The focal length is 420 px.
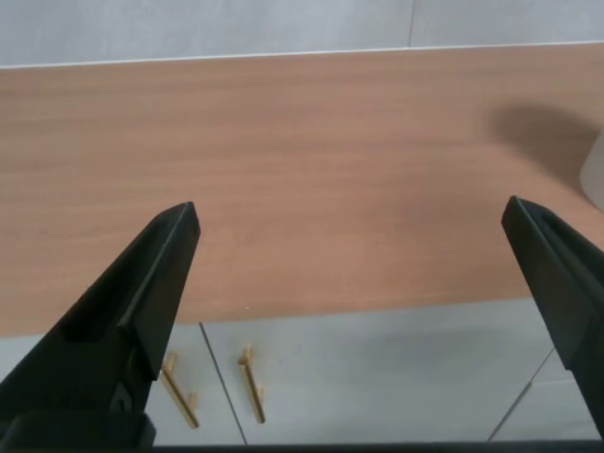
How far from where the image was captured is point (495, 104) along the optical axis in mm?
638

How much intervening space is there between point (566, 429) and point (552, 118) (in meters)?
0.612

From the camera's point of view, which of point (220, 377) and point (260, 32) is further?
point (260, 32)

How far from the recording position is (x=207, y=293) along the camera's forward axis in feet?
1.228

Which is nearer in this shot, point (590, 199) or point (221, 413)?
point (590, 199)

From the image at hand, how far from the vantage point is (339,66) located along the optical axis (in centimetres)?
76.2

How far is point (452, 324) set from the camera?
0.421 meters

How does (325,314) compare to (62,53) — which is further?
(62,53)

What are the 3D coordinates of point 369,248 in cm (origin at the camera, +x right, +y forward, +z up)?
(6.9, 41.1, -2.1)

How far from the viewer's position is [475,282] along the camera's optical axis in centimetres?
37.3

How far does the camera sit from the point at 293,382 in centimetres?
49.3

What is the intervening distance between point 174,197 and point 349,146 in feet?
0.766

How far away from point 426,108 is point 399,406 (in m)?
0.451

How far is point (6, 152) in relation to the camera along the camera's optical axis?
568 millimetres

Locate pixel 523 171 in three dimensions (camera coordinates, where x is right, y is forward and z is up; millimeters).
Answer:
(278, 499, 69)

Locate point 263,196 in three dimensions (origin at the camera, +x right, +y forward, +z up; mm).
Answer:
(-43, 477, 35)

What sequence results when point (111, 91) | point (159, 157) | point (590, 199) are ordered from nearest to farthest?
point (590, 199) < point (159, 157) < point (111, 91)

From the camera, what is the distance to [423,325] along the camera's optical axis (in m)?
0.418

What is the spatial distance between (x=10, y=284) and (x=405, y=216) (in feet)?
1.292

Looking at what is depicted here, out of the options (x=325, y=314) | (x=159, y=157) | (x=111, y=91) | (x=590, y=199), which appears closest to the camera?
(x=325, y=314)

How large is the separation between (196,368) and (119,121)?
0.387 m

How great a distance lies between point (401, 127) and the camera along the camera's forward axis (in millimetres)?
585

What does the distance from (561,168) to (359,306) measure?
13.46 inches
